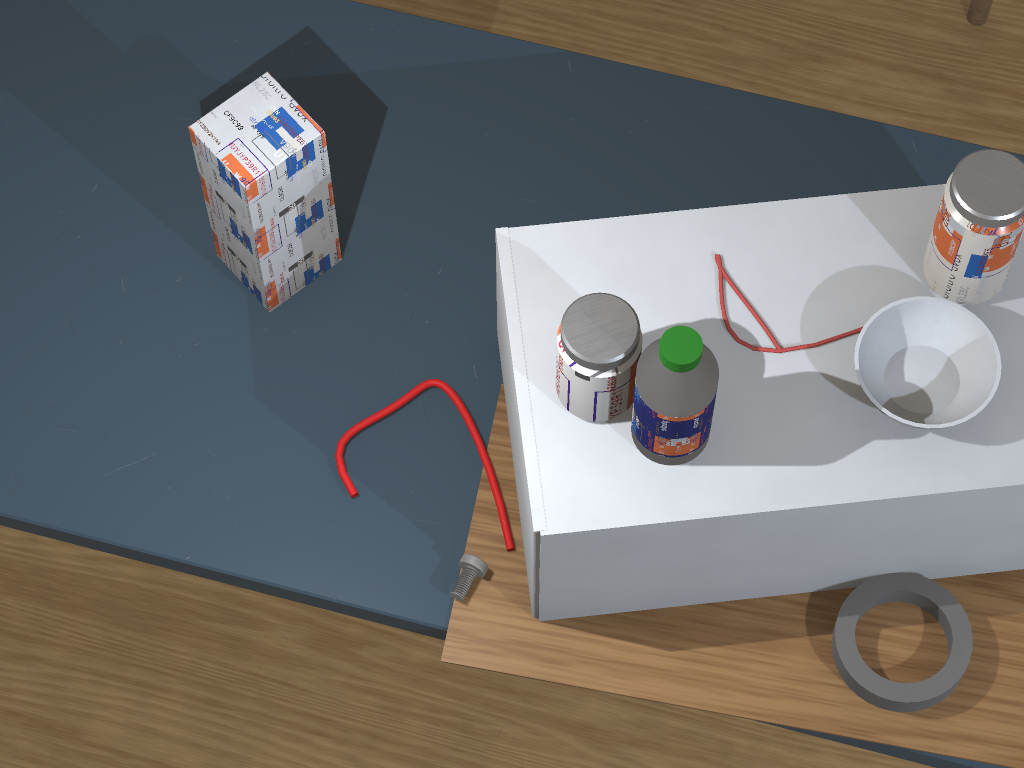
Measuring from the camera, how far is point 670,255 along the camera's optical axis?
6.374ft

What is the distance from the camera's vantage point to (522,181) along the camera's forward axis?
218.1cm

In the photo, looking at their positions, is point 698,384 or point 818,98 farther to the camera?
point 818,98

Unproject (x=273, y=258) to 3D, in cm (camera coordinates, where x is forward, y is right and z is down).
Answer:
(205.8, -19.3, -10.2)

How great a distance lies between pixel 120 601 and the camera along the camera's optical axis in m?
3.018

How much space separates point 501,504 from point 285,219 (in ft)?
0.938

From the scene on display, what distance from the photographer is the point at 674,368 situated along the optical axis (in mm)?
1754

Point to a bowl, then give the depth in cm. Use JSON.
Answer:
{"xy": [927, 362], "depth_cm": 189.9}

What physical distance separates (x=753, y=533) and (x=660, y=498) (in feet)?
0.270

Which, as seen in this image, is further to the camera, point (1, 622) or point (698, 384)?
point (1, 622)

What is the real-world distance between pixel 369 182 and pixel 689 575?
471 millimetres

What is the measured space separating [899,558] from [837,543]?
71 millimetres

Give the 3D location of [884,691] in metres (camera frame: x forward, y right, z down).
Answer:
(1.955, 0.287, 0.237)

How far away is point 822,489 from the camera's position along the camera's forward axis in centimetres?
185.9

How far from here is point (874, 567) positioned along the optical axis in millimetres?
1982

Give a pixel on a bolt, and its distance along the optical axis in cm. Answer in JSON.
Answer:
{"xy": [468, 575], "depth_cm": 200.6}

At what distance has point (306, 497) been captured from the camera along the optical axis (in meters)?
2.055

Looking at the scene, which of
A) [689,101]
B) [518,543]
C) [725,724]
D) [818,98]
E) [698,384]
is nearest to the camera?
[698,384]

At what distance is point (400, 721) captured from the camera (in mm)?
2953
